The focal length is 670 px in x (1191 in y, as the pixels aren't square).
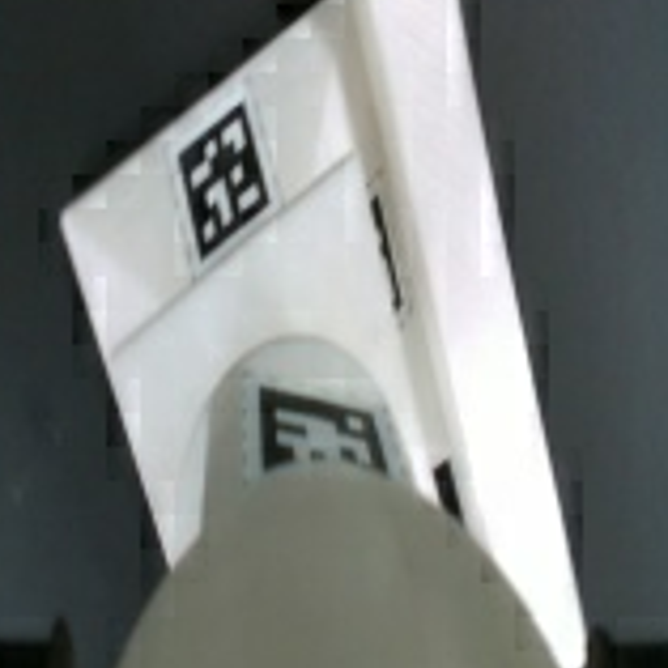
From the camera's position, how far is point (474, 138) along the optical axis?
0.17 meters

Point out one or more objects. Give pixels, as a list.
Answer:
- bulb [312,636]

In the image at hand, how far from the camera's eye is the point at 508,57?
20.5cm

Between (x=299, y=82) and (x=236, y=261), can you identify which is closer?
(x=236, y=261)

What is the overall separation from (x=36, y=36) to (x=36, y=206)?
2.7 cm

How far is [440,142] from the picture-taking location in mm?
173

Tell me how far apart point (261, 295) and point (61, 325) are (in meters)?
0.08

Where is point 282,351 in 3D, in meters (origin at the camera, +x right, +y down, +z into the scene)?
(-0.011, 0.002, 0.138)

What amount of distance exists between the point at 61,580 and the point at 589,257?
0.17 m

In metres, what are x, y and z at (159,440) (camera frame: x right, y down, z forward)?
(-0.036, 0.012, 0.137)

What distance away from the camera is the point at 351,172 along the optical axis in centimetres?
13.9

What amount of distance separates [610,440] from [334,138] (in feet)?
0.37

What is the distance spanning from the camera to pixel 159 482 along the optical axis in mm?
139

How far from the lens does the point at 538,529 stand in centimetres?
19.4

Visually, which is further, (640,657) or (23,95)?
(23,95)

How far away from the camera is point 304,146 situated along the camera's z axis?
0.589 ft

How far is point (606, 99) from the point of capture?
0.21 meters

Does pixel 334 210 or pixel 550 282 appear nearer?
pixel 334 210
